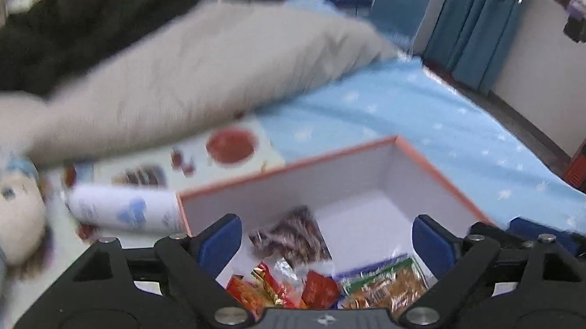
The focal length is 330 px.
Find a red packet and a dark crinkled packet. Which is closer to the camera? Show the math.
Red packet: at (246, 290), depth ≈ 32.4 cm
Dark crinkled packet: at (292, 236), depth ≈ 41.8 cm
Depths: 32.4 < 41.8
Closer to the camera: red packet
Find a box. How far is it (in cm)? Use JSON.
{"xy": [437, 175], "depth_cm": 44.5}
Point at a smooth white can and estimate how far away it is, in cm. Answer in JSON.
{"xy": [120, 210], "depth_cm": 36.5}
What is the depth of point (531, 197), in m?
0.62
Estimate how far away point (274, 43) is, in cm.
68.4
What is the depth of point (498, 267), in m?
0.08
